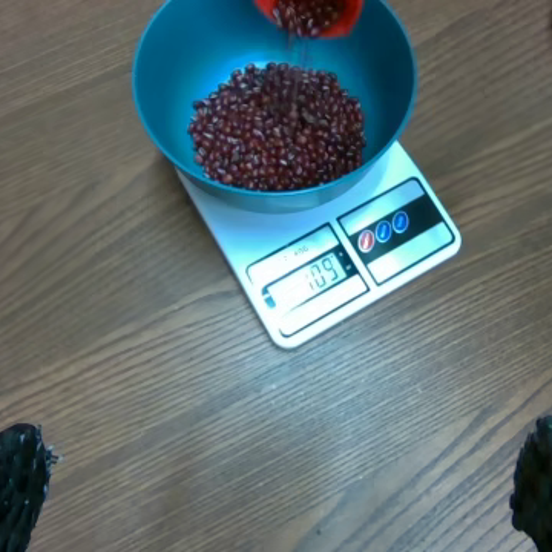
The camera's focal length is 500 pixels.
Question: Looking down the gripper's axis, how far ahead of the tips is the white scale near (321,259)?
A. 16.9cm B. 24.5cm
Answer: B

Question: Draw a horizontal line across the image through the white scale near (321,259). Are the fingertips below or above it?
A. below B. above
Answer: A

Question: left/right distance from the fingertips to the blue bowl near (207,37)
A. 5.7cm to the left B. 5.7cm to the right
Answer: A

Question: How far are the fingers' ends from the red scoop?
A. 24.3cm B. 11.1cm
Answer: A

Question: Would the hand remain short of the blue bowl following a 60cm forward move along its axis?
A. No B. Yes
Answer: A

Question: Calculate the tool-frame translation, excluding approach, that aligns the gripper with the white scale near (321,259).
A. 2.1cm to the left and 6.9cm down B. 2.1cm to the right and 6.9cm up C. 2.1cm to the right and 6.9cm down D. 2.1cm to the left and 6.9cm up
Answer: C

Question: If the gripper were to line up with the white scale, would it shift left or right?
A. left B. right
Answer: B

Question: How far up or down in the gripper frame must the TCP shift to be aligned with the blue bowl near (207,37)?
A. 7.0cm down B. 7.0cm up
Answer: B

